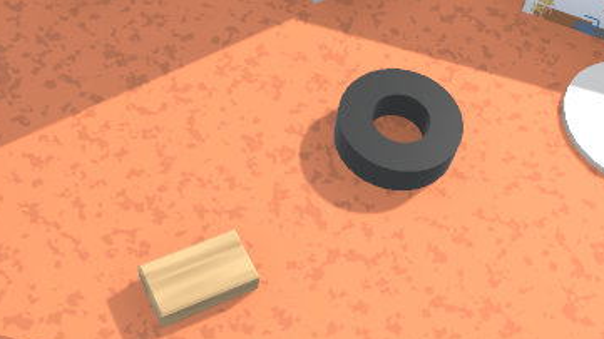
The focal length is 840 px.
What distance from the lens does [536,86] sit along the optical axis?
0.494 m

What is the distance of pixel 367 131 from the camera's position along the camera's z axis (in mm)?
440

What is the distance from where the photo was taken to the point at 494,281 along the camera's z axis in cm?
42.0

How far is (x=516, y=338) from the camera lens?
403 millimetres
